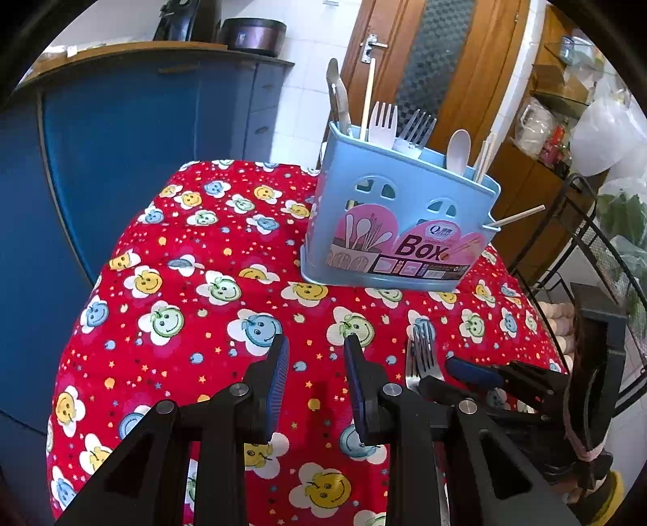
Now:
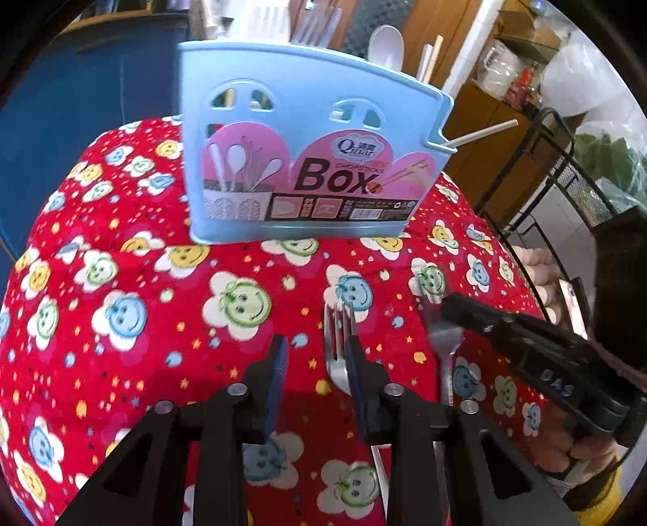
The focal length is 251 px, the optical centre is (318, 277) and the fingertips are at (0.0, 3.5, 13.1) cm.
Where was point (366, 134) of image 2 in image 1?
[449, 223]
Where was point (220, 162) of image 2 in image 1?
[351, 228]
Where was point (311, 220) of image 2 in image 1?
[398, 276]
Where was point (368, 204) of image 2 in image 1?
[437, 267]
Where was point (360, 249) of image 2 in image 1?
[428, 300]
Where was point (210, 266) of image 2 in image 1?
[331, 301]
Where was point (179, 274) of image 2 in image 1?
[307, 304]
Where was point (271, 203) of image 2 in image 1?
[376, 261]
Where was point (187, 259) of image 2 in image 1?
[311, 294]
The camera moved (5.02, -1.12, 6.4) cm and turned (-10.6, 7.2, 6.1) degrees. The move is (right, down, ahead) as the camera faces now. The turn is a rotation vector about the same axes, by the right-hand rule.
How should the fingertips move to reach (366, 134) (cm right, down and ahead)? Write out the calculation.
Match in image 1: (449, 223)
Lens distortion: too large to triangulate
Depth by eye ≈ 12.1 cm
Right of the camera ≈ 2.7 cm
Down from the camera ≈ -7.9 cm
Offset = (right, down, depth) - fingertips = (2.7, -7.9, 12.1) - (0.0, 3.5, 13.1) = (2.7, -11.4, -1.0) cm
Would closing now pinch that exact spot? no
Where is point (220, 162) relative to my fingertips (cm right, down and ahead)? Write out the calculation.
Match in image 1: (351, 228)
Lens distortion: too large to triangulate
Depth by eye ≈ 12.2 cm
Right of the camera ≈ -5.5 cm
Down from the camera ≈ -6.4 cm
Offset = (right, down, depth) - fingertips = (-5.5, -6.4, 12.2) - (0.0, 3.5, 13.1) = (-5.5, -9.9, -0.9) cm
Would closing now pinch that exact spot? no
